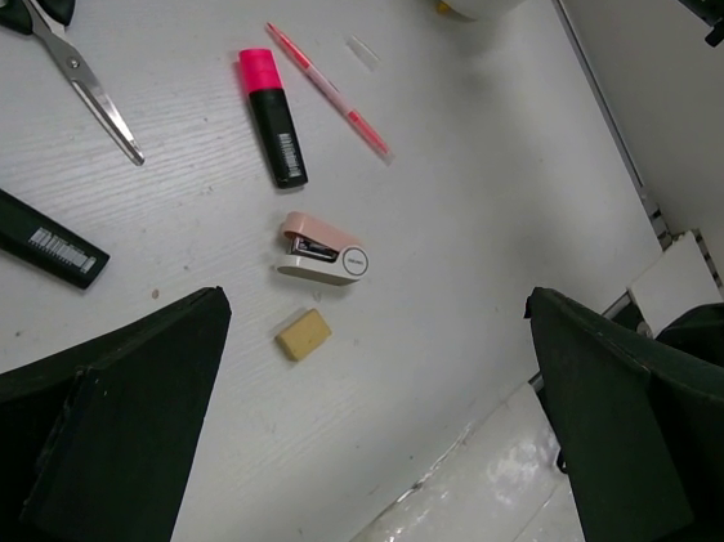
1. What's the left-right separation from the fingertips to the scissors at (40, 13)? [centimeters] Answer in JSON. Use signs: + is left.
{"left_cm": 21.1}
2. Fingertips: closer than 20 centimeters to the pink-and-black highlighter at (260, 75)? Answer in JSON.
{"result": false}
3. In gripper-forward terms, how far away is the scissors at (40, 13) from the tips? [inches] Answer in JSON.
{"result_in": 8.7}
